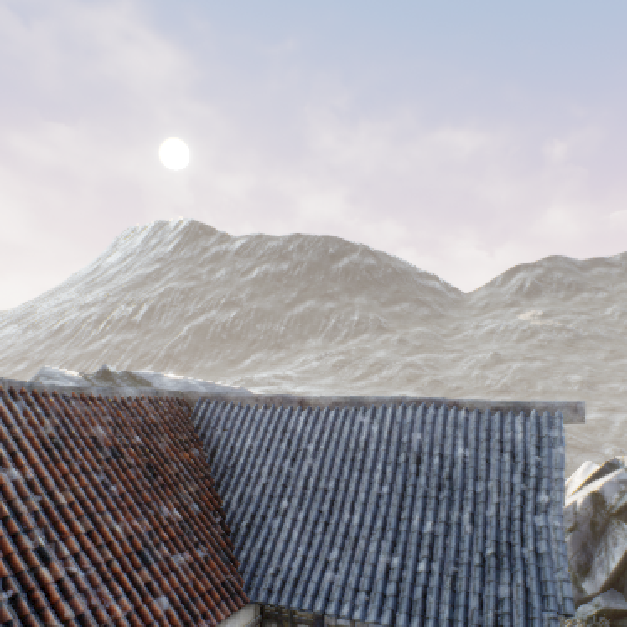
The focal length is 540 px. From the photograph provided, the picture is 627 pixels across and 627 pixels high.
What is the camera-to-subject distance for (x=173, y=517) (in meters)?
7.90

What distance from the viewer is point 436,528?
7.74 metres

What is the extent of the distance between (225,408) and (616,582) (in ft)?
40.7

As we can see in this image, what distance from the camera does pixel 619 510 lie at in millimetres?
15320

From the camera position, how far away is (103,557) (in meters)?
6.27

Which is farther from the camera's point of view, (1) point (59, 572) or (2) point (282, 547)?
(2) point (282, 547)

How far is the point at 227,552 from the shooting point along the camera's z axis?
811 cm

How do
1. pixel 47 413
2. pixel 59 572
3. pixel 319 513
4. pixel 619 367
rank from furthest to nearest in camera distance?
pixel 619 367, pixel 319 513, pixel 47 413, pixel 59 572

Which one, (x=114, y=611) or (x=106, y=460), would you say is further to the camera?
(x=106, y=460)

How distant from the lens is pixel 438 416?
9308 millimetres

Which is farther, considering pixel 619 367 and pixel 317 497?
pixel 619 367

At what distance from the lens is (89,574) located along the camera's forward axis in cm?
589

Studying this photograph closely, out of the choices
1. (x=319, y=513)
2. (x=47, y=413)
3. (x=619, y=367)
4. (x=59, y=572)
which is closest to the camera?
(x=59, y=572)

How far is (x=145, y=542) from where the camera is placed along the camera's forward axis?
697 cm

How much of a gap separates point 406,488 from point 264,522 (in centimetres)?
242

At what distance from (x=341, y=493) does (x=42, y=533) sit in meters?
4.44

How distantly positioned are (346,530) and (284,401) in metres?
3.14

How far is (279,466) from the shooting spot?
9.35 meters

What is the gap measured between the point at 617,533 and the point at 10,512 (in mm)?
15744

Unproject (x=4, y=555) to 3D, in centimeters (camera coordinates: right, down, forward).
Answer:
(-318, 253, 538)

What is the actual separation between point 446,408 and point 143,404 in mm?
5528

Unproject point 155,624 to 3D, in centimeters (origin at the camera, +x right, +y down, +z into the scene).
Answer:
(-184, 365, 594)

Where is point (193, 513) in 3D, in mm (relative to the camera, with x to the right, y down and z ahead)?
(-1890, 3223, 8252)
